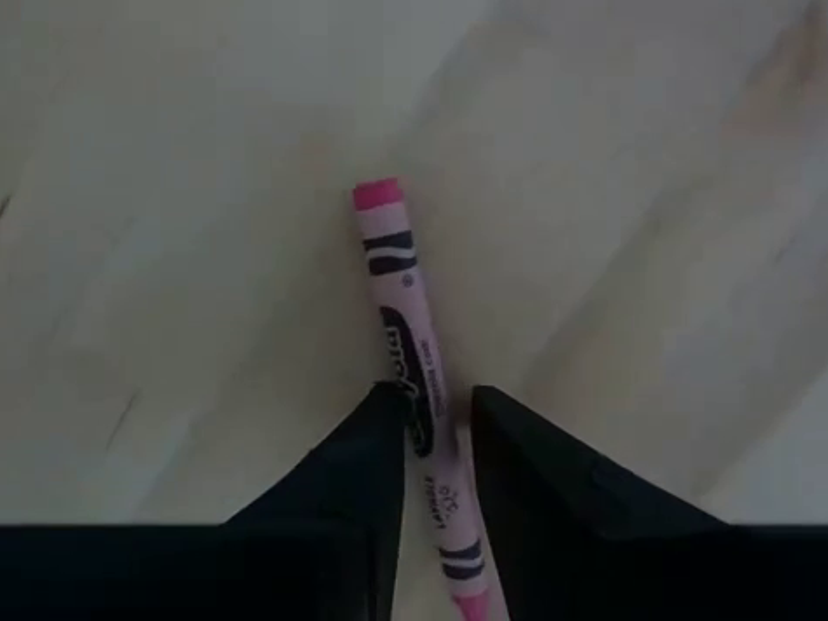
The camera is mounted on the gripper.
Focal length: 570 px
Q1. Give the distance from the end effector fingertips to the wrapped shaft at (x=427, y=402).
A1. around 0.011 m

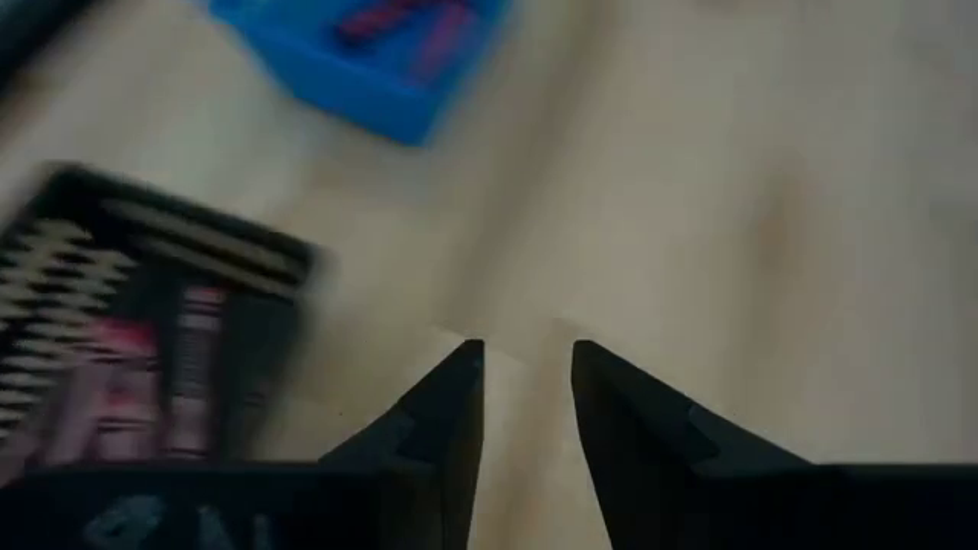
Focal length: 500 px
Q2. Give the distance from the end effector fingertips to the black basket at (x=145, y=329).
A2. around 0.189 m

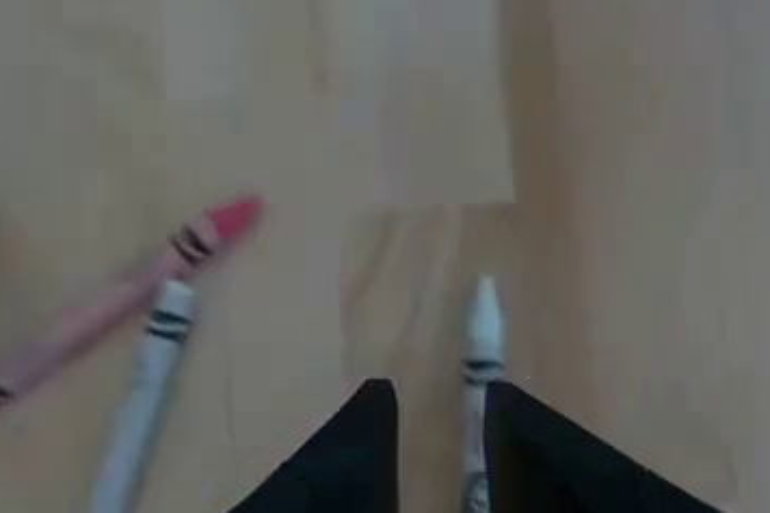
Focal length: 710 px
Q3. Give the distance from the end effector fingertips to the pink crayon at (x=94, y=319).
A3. around 0.108 m

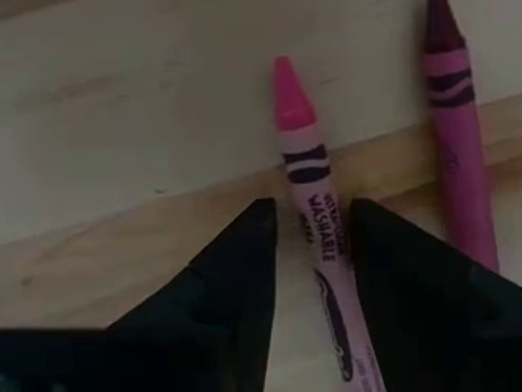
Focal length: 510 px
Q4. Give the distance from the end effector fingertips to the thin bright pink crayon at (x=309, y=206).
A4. around 0.010 m

